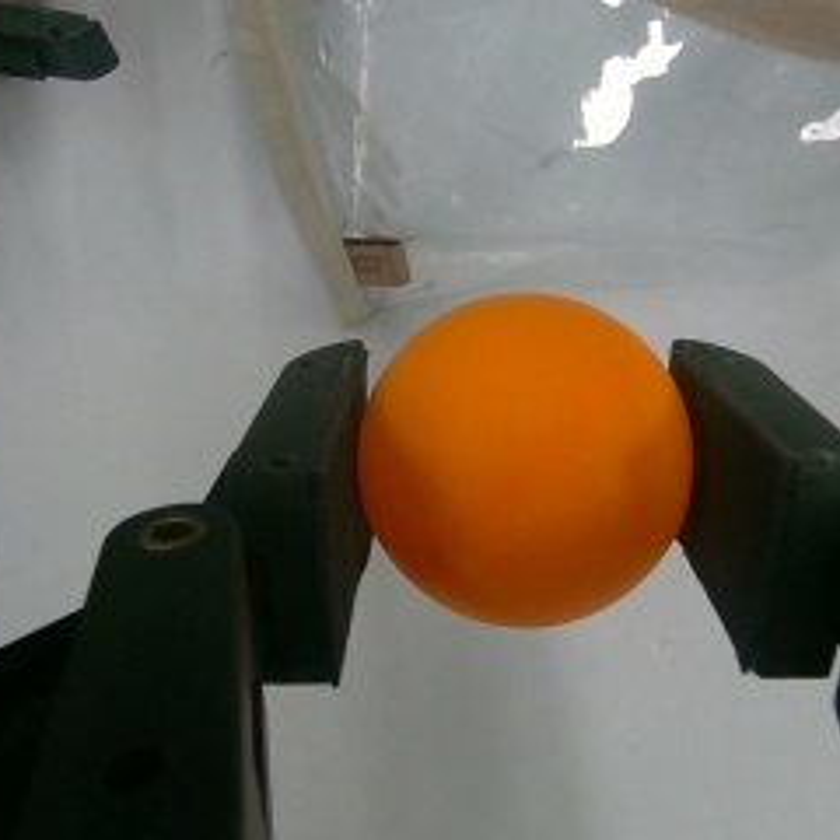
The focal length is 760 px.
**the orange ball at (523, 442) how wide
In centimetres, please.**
4.1

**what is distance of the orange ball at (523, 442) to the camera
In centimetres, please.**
8.7

